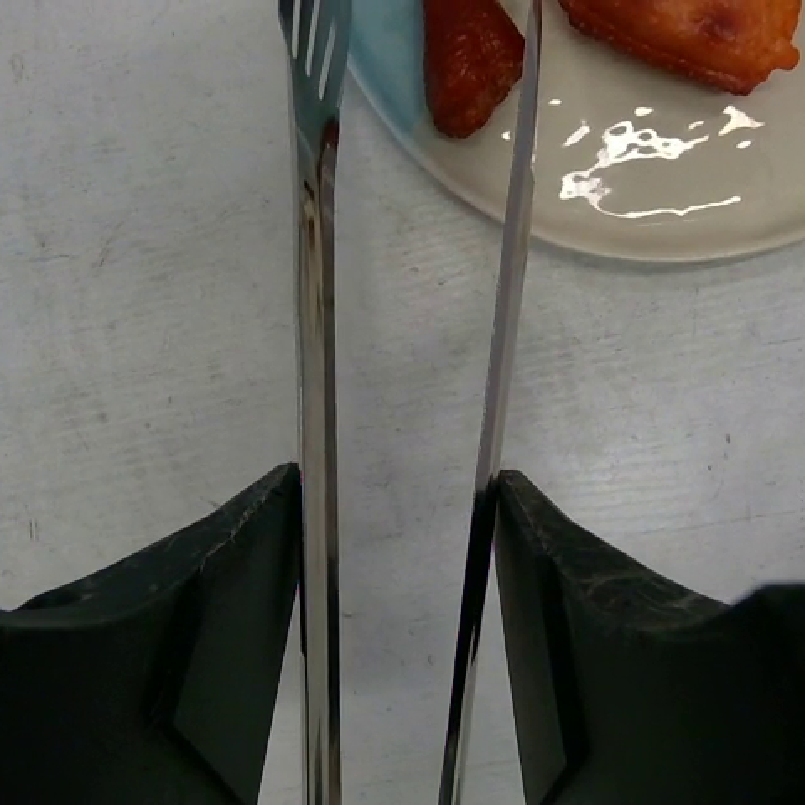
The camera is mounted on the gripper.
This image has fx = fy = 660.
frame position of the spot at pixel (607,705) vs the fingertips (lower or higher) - Lower
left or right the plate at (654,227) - Right
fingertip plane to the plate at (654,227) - 8.1 cm
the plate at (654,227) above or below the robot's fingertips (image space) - Above
